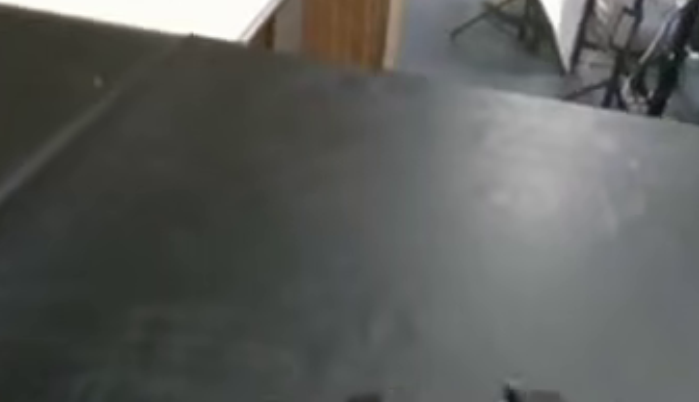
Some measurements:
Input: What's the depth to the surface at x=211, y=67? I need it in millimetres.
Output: 509 millimetres from the camera.
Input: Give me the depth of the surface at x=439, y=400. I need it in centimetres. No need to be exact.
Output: About 26 centimetres.
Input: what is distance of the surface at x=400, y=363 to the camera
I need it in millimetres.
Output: 273 millimetres.
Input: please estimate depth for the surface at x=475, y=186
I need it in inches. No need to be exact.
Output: Its depth is about 16 inches.
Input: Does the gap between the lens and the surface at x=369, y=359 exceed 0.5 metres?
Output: Nope
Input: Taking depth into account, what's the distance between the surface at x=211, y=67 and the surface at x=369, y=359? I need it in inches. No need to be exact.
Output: Around 12 inches, point to point.
